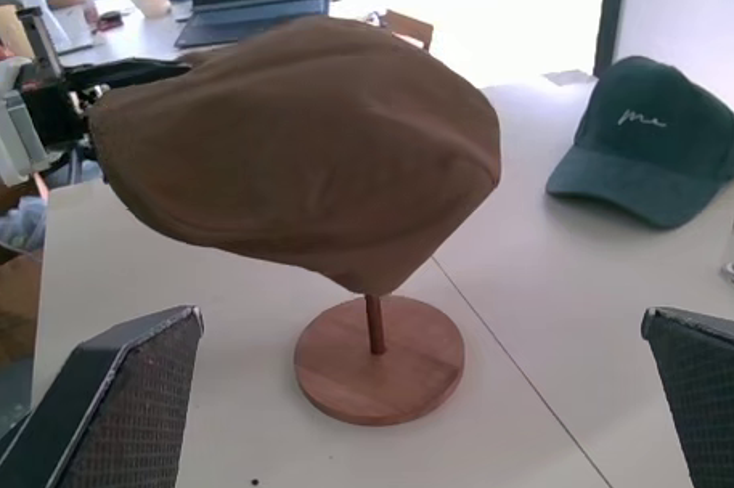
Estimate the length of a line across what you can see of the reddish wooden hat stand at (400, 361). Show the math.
Actual size ≈ 13.6 cm
Endpoints: (294, 361), (463, 361)
Apparent size = 463 - 294 = 169 px
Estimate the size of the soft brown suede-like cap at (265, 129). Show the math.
Actual size ≈ 22.2 cm
Endpoints: (123, 88), (488, 195)
Apparent size = sqrt((488 - 123)^2 + (195 - 88)^2) = 380 px
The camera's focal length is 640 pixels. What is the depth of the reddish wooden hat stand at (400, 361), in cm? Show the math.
Distance from the camera = focal length * actual size / apparent size = 640 * 13.6 / 169 = 51.5 cm
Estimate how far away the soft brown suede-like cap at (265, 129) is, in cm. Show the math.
Distance from the camera = focal length * actual size / apparent size = 640 * 22.2 / 380 = 37.4 cm
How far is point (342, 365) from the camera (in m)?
0.512
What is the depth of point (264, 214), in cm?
36.4
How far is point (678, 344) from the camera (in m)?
0.094
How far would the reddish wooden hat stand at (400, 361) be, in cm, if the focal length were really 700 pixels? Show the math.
Distance from the camera = focal length * actual size / apparent size = 700 * 13.6 / 169 = 56.3 cm
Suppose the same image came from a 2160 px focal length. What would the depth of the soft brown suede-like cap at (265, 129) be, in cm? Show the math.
Distance from the camera = focal length * actual size / apparent size = 2160 * 22.2 / 380 = 126.2 cm
